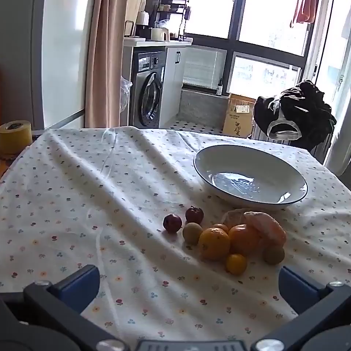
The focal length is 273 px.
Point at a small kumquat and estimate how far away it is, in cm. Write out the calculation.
Position in the image: (236, 264)
Edges: (236, 253), (236, 276)
Apparent size = 276 - 253 = 23 px
Real size ~ 2.7 cm
Depth = focal length * real size / apparent size = 273 * 2.7 / 23 = 32.0 cm
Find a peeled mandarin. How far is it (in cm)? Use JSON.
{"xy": [261, 227], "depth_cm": 33.0}
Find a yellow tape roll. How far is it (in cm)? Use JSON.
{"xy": [14, 136], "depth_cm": 47.2}
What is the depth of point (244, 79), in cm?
274.0
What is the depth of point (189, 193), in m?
0.438
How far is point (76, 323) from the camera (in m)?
0.067
